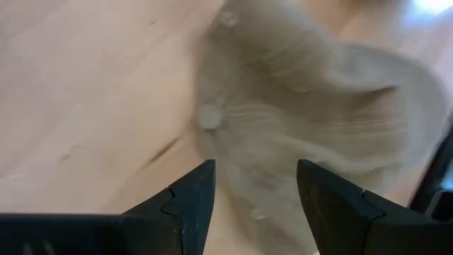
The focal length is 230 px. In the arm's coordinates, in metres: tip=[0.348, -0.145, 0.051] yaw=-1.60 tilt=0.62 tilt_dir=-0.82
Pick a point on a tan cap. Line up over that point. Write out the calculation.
Tan cap: pixel (297, 121)
Where the gripper would land: (207, 162)
Error right in the picture ≈ 0.066 m
Error up in the picture ≈ 0.030 m
Picture right, in the arm's axes = (cos(yaw), sin(yaw)) = (cos(-1.60), sin(-1.60)) = (-0.029, -1.000)
Picture up, in the arm's axes = (-sin(yaw), cos(yaw)) = (1.000, -0.029)
Move = error right · picture right + error up · picture up = 0.066 · (-0.029, -1.000) + 0.030 · (1.000, -0.029) = (0.028, -0.067) m
New position = tip + move = (0.348, -0.145) + (0.028, -0.067) = (0.376, -0.212) m
Length of the move = √(0.028² + (-0.067)²) = 0.073 m
Lined up already (within 0.02 m)? 0.073 ≥ 0.02, so no
